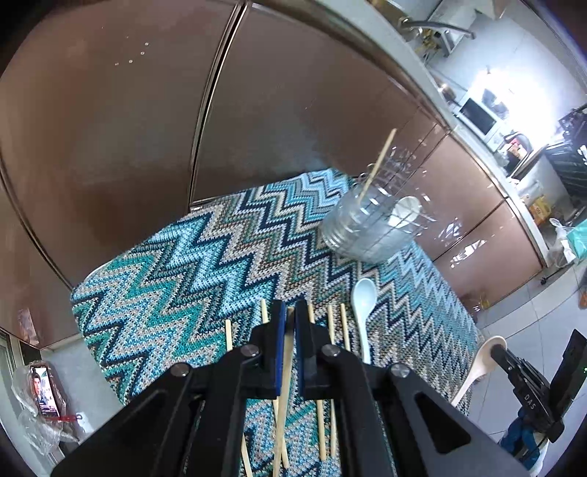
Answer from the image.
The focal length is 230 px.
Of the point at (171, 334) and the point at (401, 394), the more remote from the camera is the point at (171, 334).
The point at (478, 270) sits 91 cm from the camera.
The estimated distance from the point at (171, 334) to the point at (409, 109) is 68 cm.
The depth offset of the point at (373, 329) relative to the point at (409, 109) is -16 cm.
